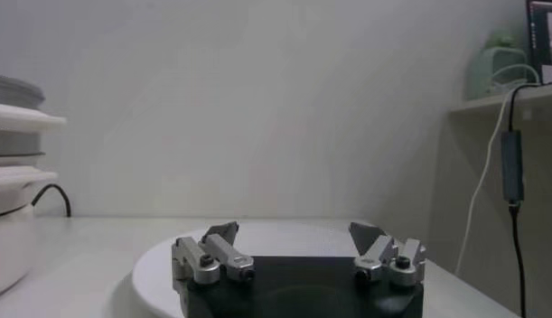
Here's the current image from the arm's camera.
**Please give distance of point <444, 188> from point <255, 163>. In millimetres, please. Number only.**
496

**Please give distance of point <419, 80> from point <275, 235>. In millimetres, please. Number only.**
522

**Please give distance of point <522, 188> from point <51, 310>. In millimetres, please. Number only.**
728

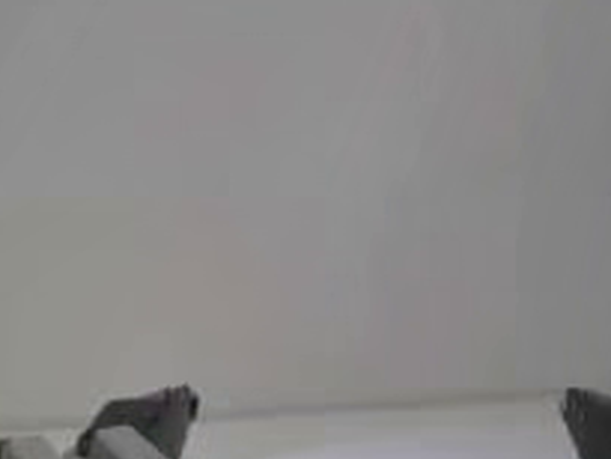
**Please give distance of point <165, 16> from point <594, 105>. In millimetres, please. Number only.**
313

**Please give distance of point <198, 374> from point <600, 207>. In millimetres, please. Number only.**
316

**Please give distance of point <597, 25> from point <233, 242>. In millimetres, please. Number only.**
303

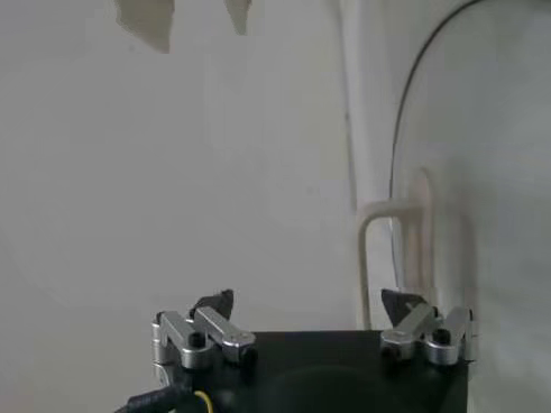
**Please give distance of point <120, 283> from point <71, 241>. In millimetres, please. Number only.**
102

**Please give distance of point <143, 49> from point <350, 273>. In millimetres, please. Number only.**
467

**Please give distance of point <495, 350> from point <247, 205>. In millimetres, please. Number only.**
425

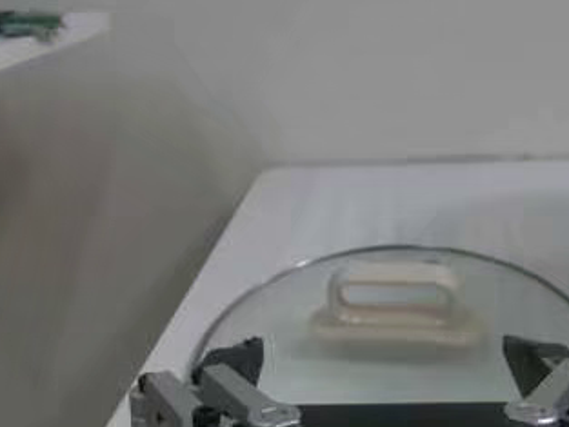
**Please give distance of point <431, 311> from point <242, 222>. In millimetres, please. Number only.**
281

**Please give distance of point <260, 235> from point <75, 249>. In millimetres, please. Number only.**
387

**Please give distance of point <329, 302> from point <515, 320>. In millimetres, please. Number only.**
142

